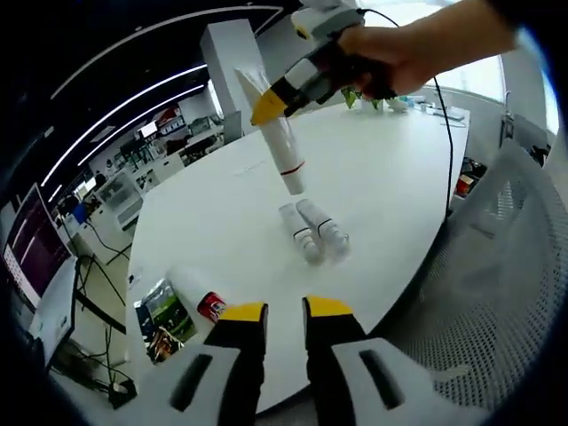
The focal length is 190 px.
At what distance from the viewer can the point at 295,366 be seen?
0.503 ft

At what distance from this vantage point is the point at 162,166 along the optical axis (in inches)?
73.68

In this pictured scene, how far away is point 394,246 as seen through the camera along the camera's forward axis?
24.2cm

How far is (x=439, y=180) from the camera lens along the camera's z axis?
1.049 feet

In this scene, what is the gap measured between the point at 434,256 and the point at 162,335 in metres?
0.43

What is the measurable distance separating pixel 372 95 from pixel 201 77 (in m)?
5.75

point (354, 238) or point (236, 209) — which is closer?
point (354, 238)

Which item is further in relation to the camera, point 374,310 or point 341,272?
point 341,272

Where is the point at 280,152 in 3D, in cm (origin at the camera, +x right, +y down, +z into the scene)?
(-0.8, -7.4, 21.8)

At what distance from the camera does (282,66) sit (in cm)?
272.3

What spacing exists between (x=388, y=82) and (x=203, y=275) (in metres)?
0.39

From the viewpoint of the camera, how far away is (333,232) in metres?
0.27

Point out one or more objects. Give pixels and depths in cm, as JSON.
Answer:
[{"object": "green packet", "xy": [164, 315], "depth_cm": 23.0}, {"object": "red cap", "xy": [211, 307], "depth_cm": 20.5}, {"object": "tube", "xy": [280, 142], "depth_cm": 21.2}, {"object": "white table", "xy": [390, 177], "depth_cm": 37.5}]

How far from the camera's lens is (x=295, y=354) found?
6.52 inches

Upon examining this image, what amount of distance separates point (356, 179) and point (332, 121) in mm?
684

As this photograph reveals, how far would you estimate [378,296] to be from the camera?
0.633 ft

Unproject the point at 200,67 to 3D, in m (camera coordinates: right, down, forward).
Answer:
(-2.162, -3.628, 3.201)

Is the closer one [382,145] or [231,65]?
[382,145]
